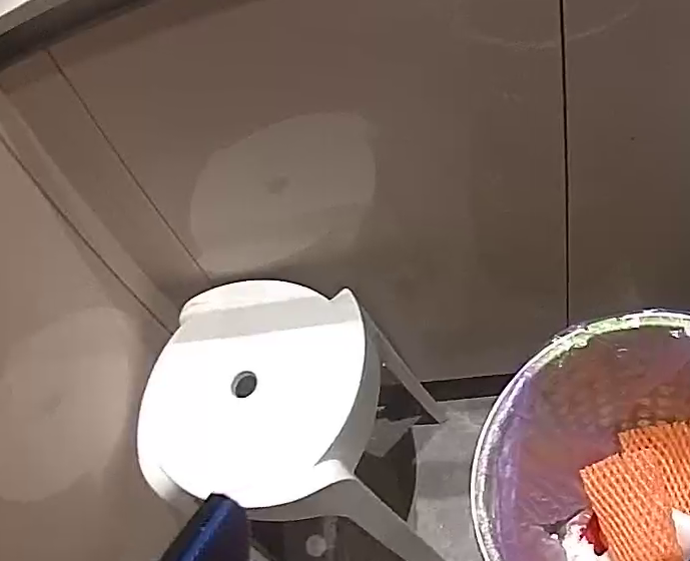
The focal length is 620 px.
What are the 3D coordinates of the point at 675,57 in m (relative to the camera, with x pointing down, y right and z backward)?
(-0.203, 0.274, -0.456)

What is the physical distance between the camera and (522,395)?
45.3 centimetres

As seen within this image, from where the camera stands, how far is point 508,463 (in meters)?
0.441

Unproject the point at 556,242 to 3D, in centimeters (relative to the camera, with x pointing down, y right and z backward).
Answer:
(-4.6, 24.2, -68.5)

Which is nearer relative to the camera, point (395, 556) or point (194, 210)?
point (194, 210)

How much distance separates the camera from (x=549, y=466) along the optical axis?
489 millimetres

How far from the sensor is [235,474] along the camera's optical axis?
626 mm

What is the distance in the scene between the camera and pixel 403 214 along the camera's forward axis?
66.6 cm

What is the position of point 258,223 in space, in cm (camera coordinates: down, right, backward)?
(-6.4, -9.9, -69.5)

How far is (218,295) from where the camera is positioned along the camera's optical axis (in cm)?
77.5

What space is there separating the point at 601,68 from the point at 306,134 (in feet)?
0.907

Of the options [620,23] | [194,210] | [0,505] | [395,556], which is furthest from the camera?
[395,556]

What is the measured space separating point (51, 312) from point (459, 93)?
1.514 feet

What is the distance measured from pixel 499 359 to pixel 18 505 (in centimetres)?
70.0

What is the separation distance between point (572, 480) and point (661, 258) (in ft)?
1.058

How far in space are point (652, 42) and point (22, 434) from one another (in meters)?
0.675

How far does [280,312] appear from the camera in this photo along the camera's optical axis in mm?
729

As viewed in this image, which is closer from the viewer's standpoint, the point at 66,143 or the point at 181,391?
the point at 66,143

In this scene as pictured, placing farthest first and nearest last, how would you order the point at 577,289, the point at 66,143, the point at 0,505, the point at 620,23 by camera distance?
the point at 577,289 > the point at 66,143 > the point at 0,505 > the point at 620,23

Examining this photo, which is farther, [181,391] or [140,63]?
[181,391]

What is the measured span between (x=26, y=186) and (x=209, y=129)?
0.206m

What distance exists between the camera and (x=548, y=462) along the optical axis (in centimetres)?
48.7

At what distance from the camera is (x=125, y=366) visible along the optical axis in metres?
0.725
